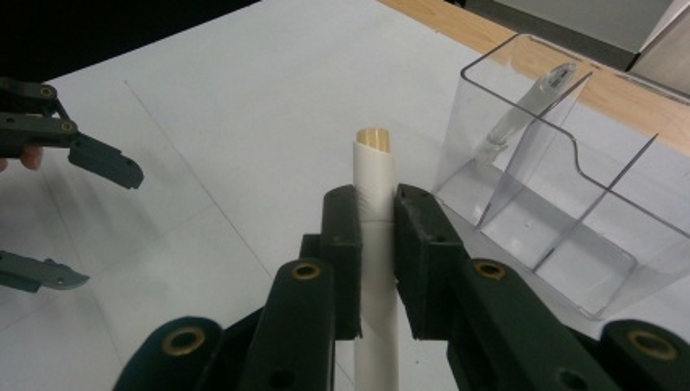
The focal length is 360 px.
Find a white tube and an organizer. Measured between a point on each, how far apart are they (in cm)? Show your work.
White tube: at (375, 163), depth: about 9.6 cm
Organizer: at (563, 175), depth: about 16.0 cm
Offset in the image plane: about 9.2 cm
Depth offset = 16.0 - 9.6 = 6.4 cm
Total distance = sqrt(offset in the image plane^2 + depth offset^2) = sqrt(9.2^2 + 6.4^2) = 11.2 cm
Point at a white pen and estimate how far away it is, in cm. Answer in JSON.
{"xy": [547, 88], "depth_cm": 14.1}
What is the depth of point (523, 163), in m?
0.174
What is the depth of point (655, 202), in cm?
19.5
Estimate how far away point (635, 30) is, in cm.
127.6
